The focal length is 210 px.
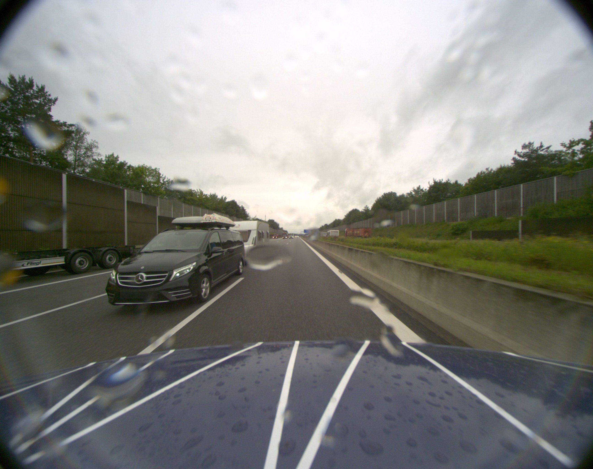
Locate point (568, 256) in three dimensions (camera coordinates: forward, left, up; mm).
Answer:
(3369, -4387, -310)

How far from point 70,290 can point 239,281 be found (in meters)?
5.90

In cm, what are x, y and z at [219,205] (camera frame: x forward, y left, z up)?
(6970, 2625, 1049)

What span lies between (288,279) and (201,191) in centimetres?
6063

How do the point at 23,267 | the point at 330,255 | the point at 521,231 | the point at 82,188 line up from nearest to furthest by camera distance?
the point at 23,267 < the point at 330,255 < the point at 82,188 < the point at 521,231

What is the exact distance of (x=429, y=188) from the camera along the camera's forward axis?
63169mm

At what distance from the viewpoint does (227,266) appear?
662 centimetres

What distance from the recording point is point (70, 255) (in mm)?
9948

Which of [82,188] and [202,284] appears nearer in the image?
[202,284]

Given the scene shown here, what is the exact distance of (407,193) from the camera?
2717 inches

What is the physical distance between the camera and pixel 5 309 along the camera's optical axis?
5456mm

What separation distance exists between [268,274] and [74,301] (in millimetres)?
5943

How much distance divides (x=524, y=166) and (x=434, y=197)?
20.1 meters

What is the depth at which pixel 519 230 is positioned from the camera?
70.9 ft

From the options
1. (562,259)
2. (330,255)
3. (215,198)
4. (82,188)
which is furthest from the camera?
(215,198)

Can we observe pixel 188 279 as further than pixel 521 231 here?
No

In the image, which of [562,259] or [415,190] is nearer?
[562,259]

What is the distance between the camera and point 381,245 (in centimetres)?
1017

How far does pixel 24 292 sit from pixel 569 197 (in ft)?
156

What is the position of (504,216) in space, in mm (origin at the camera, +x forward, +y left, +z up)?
(34010, -33774, 3300)

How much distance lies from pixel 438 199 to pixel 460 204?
1042 cm

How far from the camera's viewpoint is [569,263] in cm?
331

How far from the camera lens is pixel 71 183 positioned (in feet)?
48.1
